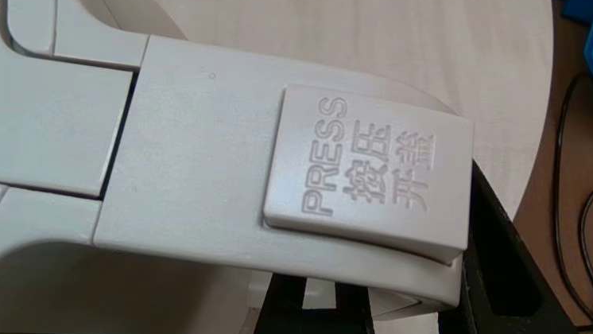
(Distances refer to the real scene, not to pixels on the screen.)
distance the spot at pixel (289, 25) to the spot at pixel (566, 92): 423 mm
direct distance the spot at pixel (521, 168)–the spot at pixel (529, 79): 50 mm
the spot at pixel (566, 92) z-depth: 560 mm
